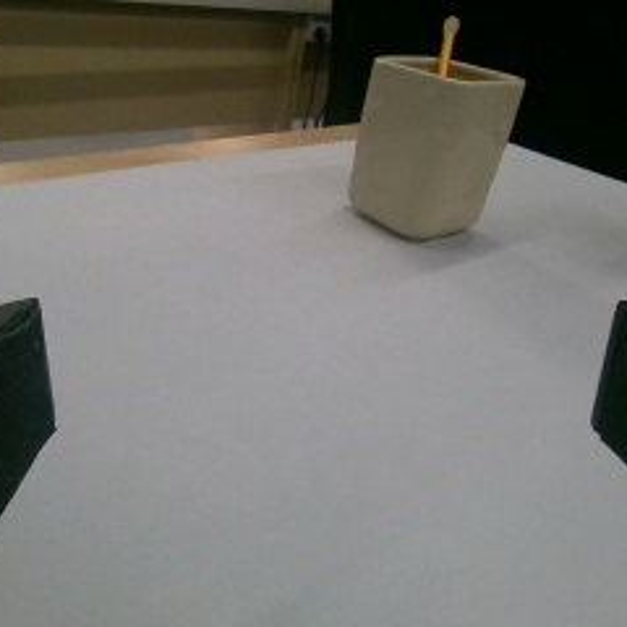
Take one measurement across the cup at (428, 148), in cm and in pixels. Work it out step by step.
Real span ≈ 9.9 cm
Edge pixels: (359, 131), (498, 166)
Span in pixels = √((498 − 359)² + (166 − 131)²) = 143 px
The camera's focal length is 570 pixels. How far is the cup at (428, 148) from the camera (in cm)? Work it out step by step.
Depth = focal length × real span ÷ span in pixels = 570 × 9.9 ÷ 143 = 39.5 cm
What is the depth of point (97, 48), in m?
1.57
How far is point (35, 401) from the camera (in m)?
0.09
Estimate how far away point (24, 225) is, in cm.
35.3
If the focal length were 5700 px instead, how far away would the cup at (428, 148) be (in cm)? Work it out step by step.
Depth = focal length × real span ÷ span in pixels = 5700 × 9.9 ÷ 143 = 394.6 cm
